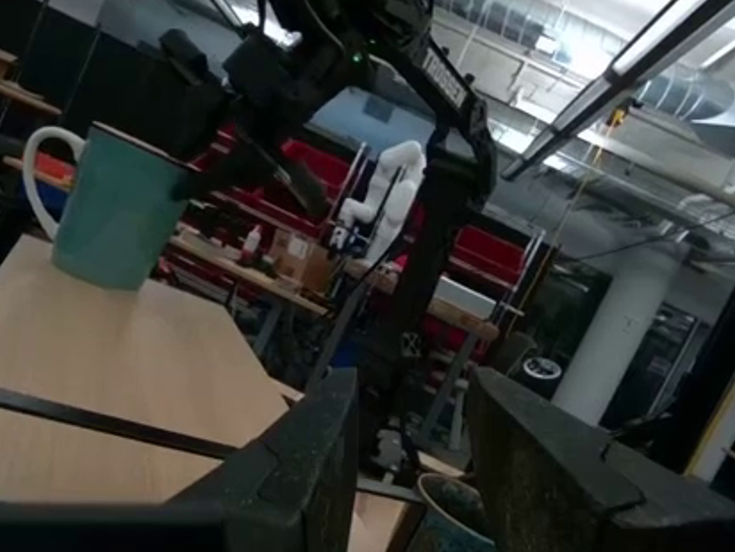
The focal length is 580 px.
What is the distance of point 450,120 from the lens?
0.67 m

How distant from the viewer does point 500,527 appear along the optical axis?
0.288ft

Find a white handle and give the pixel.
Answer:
(43, 159)

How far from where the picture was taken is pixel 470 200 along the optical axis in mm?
711

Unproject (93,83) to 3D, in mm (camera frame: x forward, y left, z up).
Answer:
(3943, 1857, 1304)

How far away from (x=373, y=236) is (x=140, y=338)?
8.170ft

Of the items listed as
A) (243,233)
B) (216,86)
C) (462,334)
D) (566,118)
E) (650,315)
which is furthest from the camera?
(650,315)

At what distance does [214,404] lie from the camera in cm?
33.2

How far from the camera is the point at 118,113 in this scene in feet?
13.04

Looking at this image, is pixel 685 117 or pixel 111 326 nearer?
pixel 111 326

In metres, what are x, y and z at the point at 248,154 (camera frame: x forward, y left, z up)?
(0.472, 0.096, 0.098)

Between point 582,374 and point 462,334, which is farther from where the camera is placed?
point 582,374

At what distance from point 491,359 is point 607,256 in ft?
6.95

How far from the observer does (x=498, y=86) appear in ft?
14.75

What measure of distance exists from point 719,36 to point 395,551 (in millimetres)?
3846

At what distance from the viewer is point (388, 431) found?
0.79 meters

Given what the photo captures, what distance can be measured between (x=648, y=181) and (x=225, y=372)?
16.062 ft

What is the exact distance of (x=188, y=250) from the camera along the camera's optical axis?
295.7cm

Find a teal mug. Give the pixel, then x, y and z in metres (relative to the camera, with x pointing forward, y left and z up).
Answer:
[115,204], at (0.462, 0.202, 0.057)
